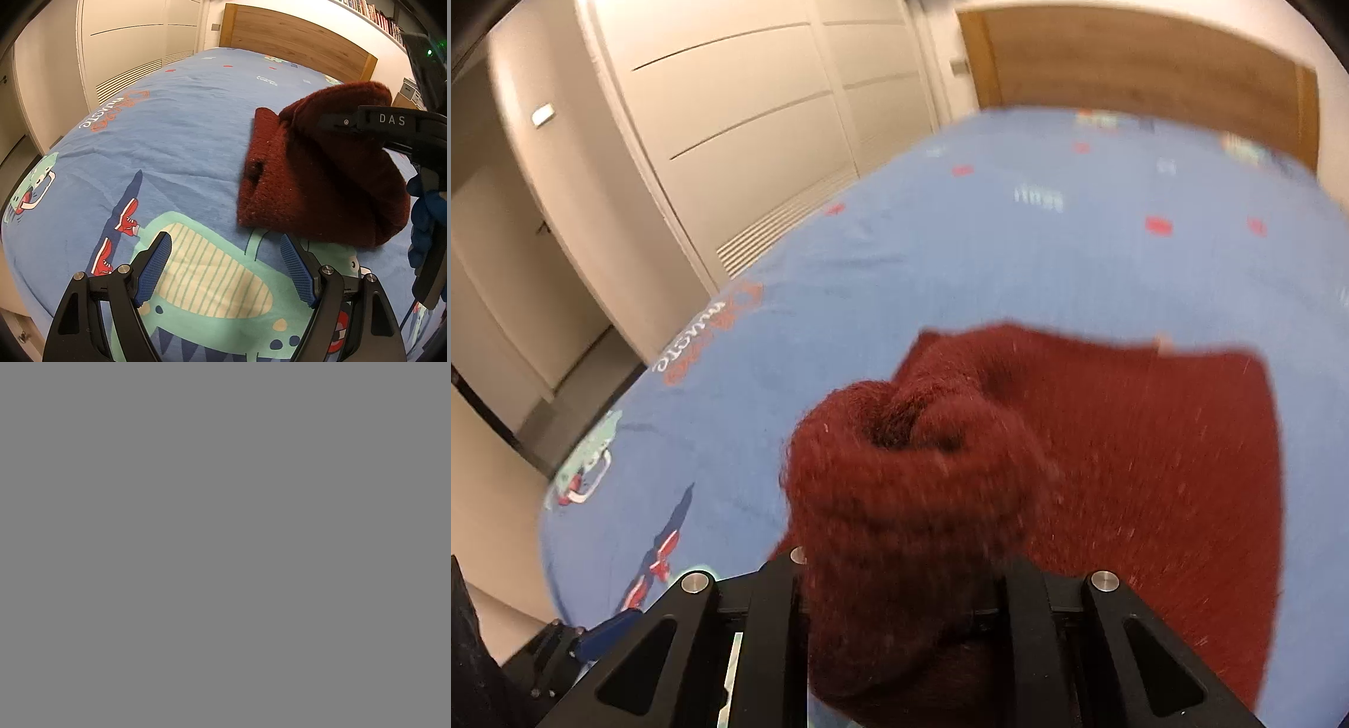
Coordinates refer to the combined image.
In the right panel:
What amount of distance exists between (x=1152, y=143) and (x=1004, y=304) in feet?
2.831

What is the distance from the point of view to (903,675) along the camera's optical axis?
59 mm

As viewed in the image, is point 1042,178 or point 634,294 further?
point 634,294

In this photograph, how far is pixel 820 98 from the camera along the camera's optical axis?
39.13 inches

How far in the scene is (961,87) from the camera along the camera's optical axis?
1.374 meters

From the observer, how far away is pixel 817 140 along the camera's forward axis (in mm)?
1054

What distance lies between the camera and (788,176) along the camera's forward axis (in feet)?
3.333

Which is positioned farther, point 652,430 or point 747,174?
point 747,174

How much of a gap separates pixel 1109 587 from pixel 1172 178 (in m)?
0.766

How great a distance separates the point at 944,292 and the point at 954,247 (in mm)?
95

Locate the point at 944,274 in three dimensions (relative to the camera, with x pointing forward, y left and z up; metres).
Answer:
(0.386, -0.047, 0.096)

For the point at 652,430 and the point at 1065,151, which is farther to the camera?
the point at 1065,151

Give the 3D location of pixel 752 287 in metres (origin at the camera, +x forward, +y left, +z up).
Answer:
(0.510, 0.221, 0.118)

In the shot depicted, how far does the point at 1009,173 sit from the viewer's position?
0.585 metres

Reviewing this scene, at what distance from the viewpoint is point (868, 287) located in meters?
0.410

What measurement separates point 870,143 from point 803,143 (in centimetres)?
34.7

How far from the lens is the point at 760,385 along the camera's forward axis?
340 mm
